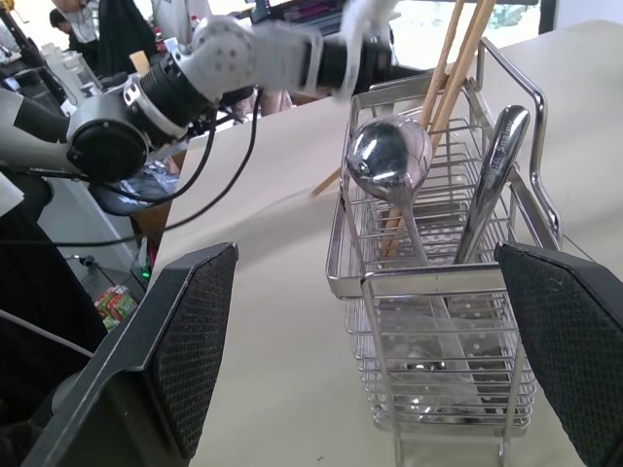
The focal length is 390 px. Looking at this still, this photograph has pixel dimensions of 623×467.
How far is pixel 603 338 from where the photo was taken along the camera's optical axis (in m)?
0.063

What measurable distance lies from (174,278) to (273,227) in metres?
0.358

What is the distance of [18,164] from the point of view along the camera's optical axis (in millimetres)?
353

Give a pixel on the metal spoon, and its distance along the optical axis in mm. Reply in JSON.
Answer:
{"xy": [391, 164], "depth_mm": 189}

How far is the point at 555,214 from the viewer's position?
0.437 feet

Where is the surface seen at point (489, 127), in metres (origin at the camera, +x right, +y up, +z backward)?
(0.101, 0.058, -0.211)

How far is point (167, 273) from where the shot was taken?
7.4 centimetres

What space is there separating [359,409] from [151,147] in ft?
0.936

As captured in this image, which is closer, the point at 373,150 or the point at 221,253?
the point at 221,253

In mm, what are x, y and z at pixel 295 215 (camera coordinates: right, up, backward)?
(-13, 19, -436)

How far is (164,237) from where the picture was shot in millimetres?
472

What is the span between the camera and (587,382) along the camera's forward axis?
0.214 feet

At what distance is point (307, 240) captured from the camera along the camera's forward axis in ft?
1.289

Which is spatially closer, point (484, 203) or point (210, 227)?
point (484, 203)

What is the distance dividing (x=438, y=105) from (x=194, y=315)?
24.2 centimetres

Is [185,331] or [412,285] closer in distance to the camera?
[185,331]

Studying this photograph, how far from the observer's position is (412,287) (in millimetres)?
136
